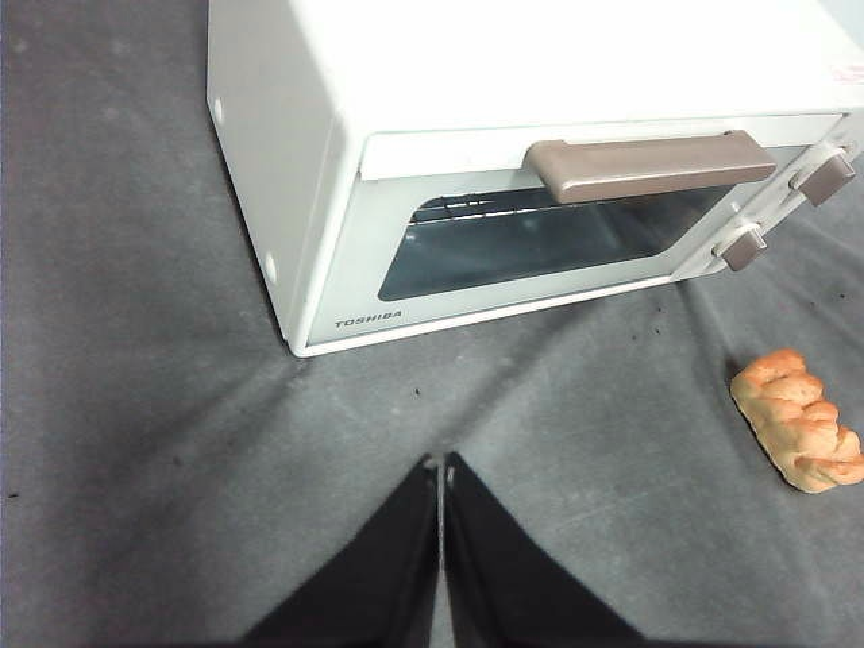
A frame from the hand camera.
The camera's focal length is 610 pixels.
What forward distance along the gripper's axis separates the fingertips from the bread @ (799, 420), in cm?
28.3 cm

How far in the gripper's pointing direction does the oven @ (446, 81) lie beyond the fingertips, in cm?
14.5 cm

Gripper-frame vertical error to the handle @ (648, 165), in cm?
4.2 cm up

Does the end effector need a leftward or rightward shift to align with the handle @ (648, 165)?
Right

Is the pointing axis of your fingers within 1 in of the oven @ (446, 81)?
No

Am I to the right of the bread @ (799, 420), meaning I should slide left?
No

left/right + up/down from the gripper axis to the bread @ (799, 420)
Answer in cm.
25.4 cm right; 14.7 cm down

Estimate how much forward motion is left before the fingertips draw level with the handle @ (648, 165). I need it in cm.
17.1 cm

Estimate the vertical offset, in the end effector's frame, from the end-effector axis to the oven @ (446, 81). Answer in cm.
7.6 cm up

